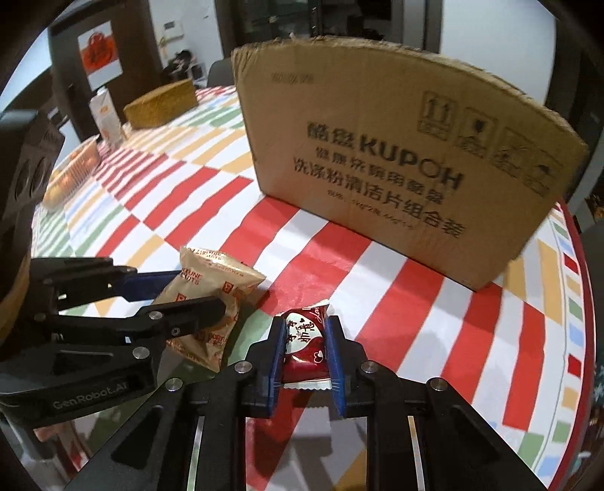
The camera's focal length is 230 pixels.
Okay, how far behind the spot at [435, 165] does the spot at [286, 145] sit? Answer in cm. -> Roughly 5.6 cm.
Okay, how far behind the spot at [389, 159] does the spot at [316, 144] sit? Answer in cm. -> Roughly 2.3 cm.
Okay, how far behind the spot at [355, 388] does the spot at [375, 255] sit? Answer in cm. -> Roughly 11.6 cm.
